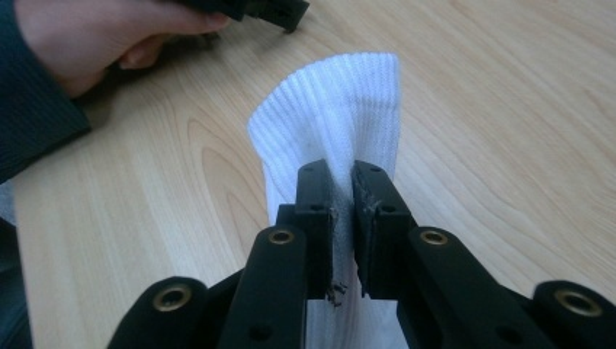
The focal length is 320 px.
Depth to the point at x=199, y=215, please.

189 millimetres

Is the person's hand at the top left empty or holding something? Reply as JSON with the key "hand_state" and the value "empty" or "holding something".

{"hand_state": "holding something"}

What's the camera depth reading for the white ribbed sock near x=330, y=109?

100 millimetres

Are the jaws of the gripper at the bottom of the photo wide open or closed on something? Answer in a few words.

Closed on something

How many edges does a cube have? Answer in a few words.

Twelve edges

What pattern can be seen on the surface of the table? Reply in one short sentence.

The table has a light wood grain pattern.

